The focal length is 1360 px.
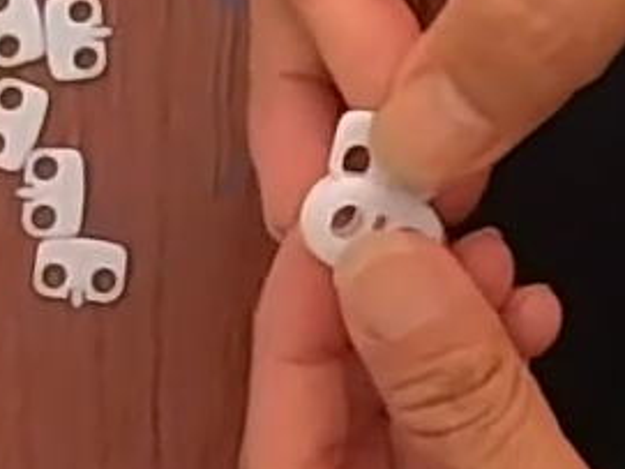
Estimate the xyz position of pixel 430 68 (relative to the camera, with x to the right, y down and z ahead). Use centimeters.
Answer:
(1.7, -2.5, 20.0)

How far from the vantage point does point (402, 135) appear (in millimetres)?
204

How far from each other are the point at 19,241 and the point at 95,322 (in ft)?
0.076

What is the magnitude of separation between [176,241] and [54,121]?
0.119 ft

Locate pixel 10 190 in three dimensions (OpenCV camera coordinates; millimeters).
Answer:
(-63, -9, 282)

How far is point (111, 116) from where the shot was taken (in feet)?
0.933

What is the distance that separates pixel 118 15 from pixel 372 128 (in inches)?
3.87

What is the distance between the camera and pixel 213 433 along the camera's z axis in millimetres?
280

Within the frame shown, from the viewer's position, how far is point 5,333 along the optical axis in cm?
28.0

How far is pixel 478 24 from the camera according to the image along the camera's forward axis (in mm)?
193

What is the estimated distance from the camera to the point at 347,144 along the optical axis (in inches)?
8.17

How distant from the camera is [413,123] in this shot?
203 millimetres

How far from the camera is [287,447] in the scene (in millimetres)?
216

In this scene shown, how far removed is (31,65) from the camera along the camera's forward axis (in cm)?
28.5

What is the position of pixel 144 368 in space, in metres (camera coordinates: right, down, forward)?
(-0.034, 0.027, 0.279)
